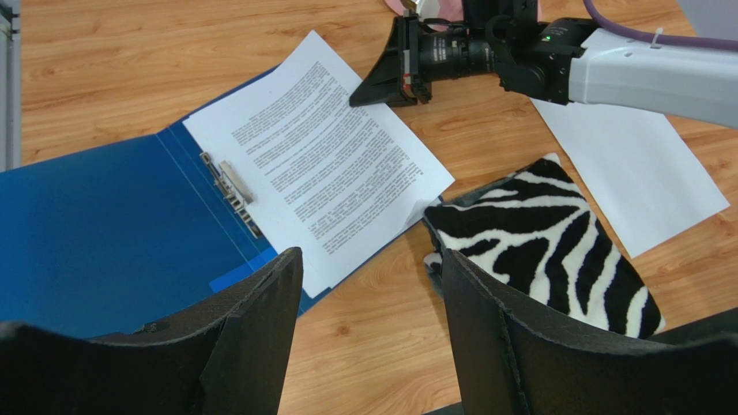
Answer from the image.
At what distance from the camera does the open folder @ x=95, y=225 appear (mm)? 459
Quick one: depth of the printed sheet @ x=320, y=164 (mm)? 517
Order the clip @ x=229, y=194 and the point at x=720, y=188 by distance to the camera: which is closest? clip @ x=229, y=194
Give the depth of the striped cloth @ x=546, y=251 relative to the camera. Answer in mm. 466
